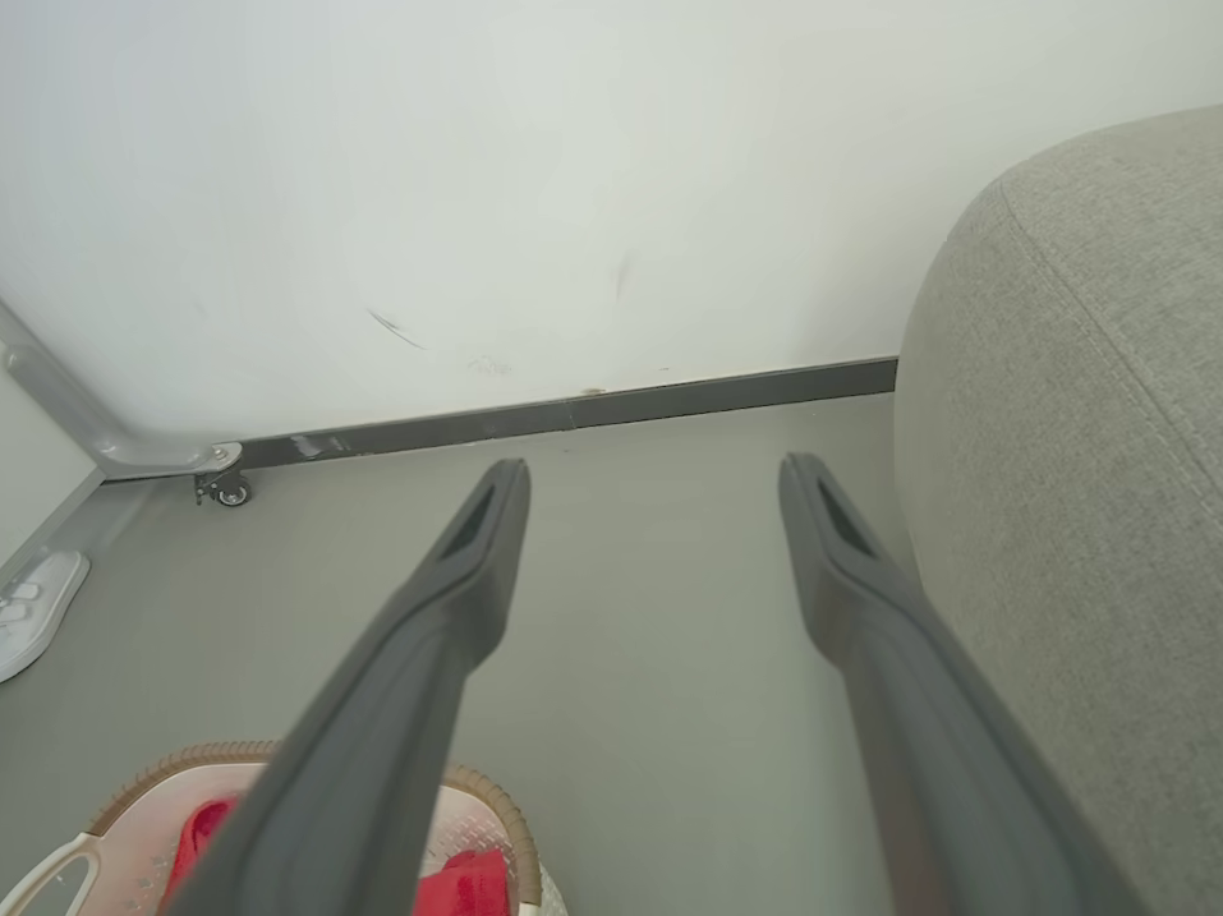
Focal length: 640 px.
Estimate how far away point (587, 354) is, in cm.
67.5
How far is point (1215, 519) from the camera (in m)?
0.16
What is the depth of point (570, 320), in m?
0.65
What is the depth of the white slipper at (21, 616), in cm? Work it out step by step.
Actual size ~ 7.3 cm
Endpoints: (1, 596), (49, 644)
Size in pixels = sqrt((49 - 1)**2 + (644 - 596)**2) = 68 px
Depth = focal length * actual size / size in pixels = 640 * 7.3 / 68 = 68.7 cm
